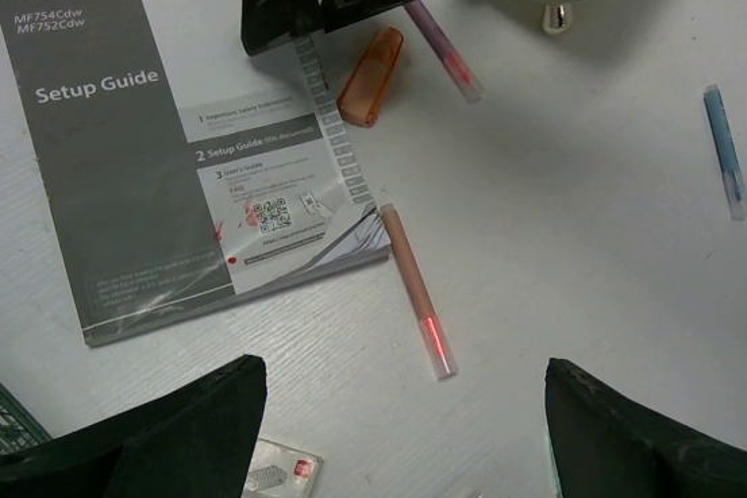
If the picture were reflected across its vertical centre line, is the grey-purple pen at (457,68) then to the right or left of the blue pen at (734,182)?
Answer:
right
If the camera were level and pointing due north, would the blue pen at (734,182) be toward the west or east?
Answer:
east
